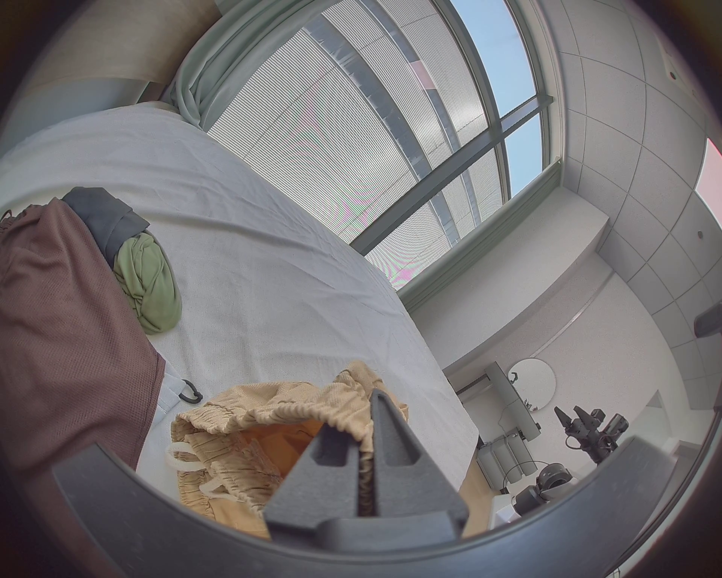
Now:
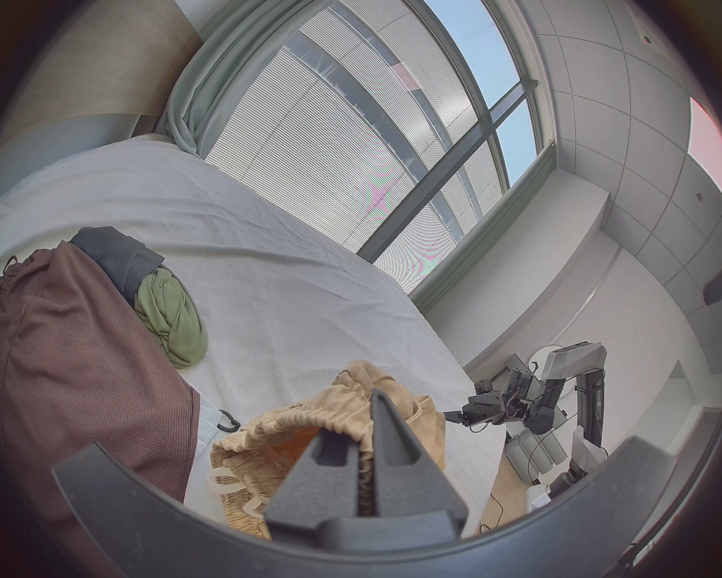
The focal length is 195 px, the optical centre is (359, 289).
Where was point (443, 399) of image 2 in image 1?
[418, 397]
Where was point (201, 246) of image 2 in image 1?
[189, 216]
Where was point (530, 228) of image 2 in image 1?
[525, 240]
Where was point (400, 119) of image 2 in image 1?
[411, 116]
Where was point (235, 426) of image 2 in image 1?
[197, 397]
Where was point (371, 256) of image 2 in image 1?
[363, 249]
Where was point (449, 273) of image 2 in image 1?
[439, 275]
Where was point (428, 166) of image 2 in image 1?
[432, 166]
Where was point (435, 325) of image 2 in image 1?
[419, 325]
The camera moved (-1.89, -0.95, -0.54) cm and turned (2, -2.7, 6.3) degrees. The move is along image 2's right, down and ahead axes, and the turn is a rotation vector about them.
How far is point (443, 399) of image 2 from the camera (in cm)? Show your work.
Match in image 1: (418, 397)
Lens distortion: too large to triangulate
Depth ≈ 58.3 cm
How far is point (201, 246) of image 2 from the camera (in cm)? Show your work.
Match in image 1: (189, 216)
Lens distortion: too large to triangulate
Depth ≈ 33.2 cm
